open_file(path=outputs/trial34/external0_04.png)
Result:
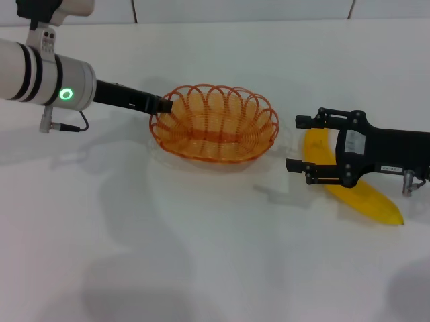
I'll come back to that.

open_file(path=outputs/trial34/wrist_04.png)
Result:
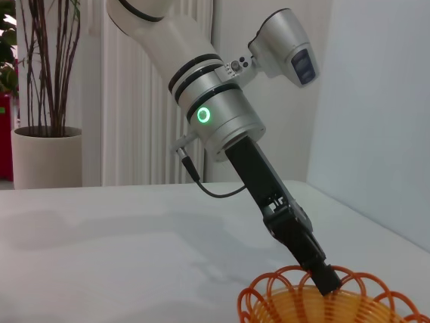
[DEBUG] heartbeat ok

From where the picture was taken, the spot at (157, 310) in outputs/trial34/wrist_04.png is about 42 cm away.
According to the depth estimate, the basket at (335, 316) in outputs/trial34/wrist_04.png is 36 cm from the camera.
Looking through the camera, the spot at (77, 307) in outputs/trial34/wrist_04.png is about 42 cm away.
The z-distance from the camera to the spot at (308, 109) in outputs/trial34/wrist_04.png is 115 cm.
